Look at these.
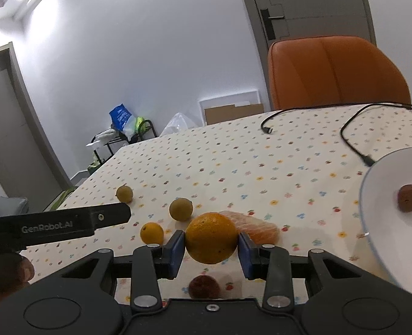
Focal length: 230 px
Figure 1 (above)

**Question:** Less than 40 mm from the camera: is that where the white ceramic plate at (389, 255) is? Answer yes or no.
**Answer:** no

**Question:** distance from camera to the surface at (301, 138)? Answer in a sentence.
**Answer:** From the viewpoint of this photo, the surface at (301, 138) is 331 mm away.

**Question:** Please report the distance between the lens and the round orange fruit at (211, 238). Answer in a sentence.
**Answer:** Looking through the camera, the round orange fruit at (211, 238) is about 122 mm away.

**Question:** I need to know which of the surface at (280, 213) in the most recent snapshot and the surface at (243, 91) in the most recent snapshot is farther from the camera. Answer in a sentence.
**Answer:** Between the surface at (280, 213) in the most recent snapshot and the surface at (243, 91) in the most recent snapshot, the more distant from the lens is the surface at (243, 91) in the most recent snapshot.

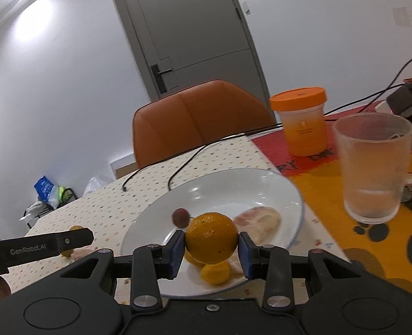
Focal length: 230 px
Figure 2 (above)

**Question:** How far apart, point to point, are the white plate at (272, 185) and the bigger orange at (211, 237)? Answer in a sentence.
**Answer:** The bigger orange at (211, 237) lies at a distance from the white plate at (272, 185) of about 161 mm.

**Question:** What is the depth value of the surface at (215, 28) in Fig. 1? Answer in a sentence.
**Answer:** The surface at (215, 28) in Fig. 1 is at a depth of 1389 mm.

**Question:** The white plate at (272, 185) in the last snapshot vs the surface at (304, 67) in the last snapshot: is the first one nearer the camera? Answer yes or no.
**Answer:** yes

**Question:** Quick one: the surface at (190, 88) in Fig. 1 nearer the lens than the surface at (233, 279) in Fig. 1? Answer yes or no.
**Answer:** no

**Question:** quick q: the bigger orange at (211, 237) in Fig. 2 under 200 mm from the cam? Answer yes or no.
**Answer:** yes

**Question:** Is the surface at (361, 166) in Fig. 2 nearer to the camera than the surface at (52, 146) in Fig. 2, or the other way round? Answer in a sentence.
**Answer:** Of the surface at (361, 166) in Fig. 2 and the surface at (52, 146) in Fig. 2, the one nearer the lens is the surface at (361, 166) in Fig. 2.

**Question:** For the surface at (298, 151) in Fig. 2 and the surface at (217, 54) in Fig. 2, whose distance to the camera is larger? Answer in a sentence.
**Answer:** Between the surface at (298, 151) in Fig. 2 and the surface at (217, 54) in Fig. 2, the greater distance from the camera belongs to the surface at (217, 54) in Fig. 2.

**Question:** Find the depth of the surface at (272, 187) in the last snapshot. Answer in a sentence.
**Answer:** The photo places the surface at (272, 187) in the last snapshot at a depth of 261 mm.

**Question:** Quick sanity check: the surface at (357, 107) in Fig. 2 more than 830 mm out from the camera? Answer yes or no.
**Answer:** no

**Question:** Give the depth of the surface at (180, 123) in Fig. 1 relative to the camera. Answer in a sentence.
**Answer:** The surface at (180, 123) in Fig. 1 is at a depth of 1642 mm.

